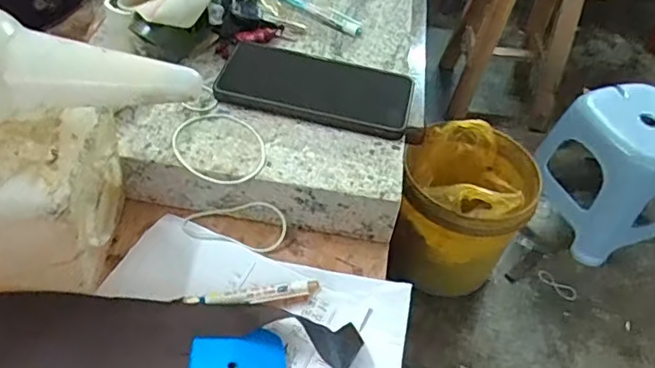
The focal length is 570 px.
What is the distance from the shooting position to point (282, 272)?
43.0 centimetres

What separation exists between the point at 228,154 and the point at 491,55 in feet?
4.71

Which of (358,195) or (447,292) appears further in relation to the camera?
(447,292)

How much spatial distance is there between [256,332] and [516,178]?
92.1cm

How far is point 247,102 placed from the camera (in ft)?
1.54

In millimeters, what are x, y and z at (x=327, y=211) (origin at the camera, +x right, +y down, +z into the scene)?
(0, 21, 441)

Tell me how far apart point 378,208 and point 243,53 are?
0.19 meters

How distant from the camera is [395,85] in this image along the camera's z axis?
1.624ft

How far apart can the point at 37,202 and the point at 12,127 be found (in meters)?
0.06

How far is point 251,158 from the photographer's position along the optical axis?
437mm

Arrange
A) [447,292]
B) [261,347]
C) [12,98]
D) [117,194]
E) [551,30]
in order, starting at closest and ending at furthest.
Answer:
[12,98] → [261,347] → [117,194] → [447,292] → [551,30]

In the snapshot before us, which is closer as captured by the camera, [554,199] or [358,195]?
[358,195]

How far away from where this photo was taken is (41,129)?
34.3 centimetres

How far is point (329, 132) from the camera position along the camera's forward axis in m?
0.46

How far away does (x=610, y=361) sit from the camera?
1.22m

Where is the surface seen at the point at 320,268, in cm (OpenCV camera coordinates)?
(-0.5, 6.3, 43.4)

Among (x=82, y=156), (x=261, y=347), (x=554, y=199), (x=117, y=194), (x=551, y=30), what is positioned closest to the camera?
(x=82, y=156)

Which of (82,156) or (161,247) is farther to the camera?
(161,247)

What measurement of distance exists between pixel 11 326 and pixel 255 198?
0.607ft

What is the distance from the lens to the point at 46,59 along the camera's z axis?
297 millimetres

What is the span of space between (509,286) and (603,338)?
0.21 meters

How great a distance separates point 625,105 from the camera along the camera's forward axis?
1.29 m

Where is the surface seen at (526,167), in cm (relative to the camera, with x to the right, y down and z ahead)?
(40.6, -3.3, 118.6)
